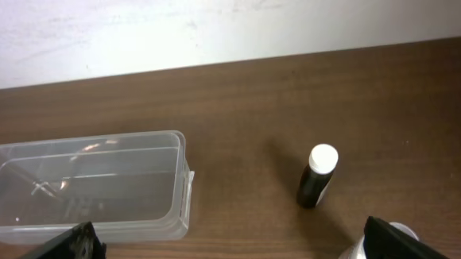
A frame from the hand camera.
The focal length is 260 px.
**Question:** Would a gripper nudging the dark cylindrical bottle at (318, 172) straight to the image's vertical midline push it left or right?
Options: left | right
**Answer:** left

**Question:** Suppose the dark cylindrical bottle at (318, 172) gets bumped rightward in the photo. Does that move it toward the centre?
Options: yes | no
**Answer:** no

